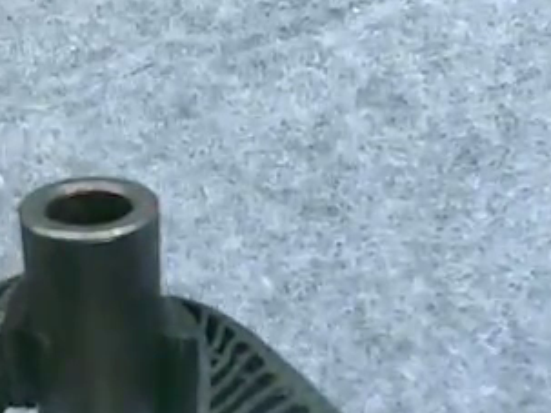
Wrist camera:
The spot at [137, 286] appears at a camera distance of 107 millimeters.
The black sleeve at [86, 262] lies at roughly 101 millimeters from the camera.
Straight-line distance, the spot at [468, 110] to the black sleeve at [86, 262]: 106 millimeters.
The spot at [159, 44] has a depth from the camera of 186 millimeters.
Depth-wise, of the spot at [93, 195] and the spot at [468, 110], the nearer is the spot at [93, 195].
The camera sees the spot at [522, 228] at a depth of 174 millimeters.
